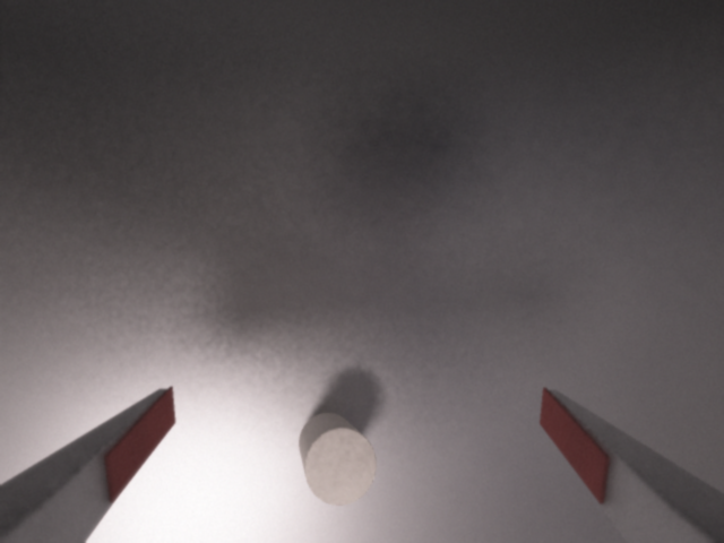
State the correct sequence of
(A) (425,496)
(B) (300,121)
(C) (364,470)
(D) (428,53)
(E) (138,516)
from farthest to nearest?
1. (D) (428,53)
2. (B) (300,121)
3. (A) (425,496)
4. (E) (138,516)
5. (C) (364,470)

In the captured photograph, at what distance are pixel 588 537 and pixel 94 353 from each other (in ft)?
0.923

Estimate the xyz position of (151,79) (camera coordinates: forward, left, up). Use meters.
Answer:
(0.246, 0.121, 0.110)

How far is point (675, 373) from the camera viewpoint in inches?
10.62

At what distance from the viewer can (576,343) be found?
261mm

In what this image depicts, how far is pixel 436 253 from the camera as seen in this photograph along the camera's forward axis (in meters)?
0.256

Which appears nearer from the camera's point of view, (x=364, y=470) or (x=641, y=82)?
(x=364, y=470)

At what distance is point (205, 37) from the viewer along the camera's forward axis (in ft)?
0.845

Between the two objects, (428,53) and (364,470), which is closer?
(364,470)

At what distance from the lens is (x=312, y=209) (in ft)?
0.813

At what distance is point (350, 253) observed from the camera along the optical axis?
247 mm

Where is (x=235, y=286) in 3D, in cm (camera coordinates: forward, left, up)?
(23.1, 6.8, -0.8)

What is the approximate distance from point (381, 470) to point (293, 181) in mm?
166

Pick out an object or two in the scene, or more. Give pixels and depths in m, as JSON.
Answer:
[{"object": "cylinder", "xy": [336, 459], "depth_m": 0.171}]

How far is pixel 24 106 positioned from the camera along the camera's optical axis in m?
0.230

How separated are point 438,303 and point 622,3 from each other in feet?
0.928

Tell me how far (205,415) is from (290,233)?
0.344 ft

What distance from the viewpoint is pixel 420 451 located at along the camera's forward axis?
0.231 m
